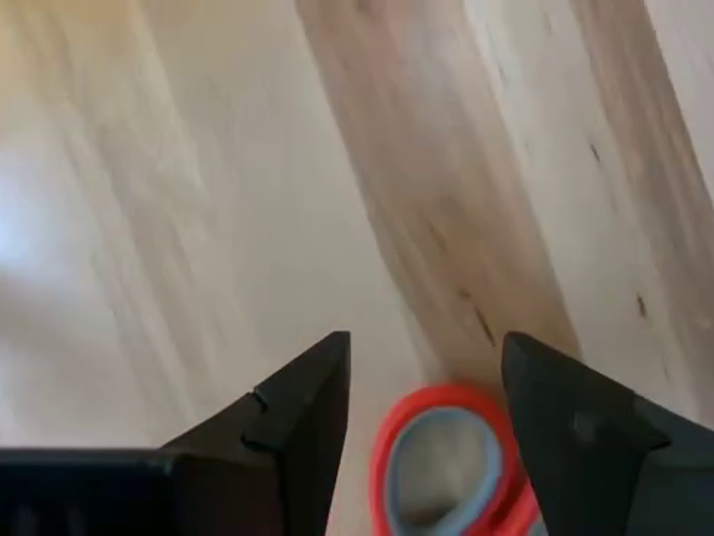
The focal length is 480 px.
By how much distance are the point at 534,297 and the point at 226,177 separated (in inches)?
3.80

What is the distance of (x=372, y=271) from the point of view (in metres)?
0.140

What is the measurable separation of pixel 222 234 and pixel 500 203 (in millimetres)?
83

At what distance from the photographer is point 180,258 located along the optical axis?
0.499 ft

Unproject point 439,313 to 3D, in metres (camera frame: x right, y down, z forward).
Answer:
(0.024, 0.013, 0.137)

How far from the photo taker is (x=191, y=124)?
149 millimetres

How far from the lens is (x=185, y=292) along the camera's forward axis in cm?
15.3

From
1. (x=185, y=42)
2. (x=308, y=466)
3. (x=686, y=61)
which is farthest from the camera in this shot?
(x=185, y=42)

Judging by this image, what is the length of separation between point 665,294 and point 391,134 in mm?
87

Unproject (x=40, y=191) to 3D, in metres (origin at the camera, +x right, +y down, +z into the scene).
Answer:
(-0.101, -0.024, 0.160)

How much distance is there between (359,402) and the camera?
0.144 meters

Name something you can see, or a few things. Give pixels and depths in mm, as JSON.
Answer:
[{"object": "red-handled scissors", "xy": [449, 475], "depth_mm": 139}]

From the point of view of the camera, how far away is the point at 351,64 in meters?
0.138

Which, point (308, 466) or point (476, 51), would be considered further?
point (476, 51)

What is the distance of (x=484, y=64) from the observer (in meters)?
0.131

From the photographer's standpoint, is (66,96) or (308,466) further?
(66,96)

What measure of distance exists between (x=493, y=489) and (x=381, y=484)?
3.2 centimetres

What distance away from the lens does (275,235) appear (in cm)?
14.6
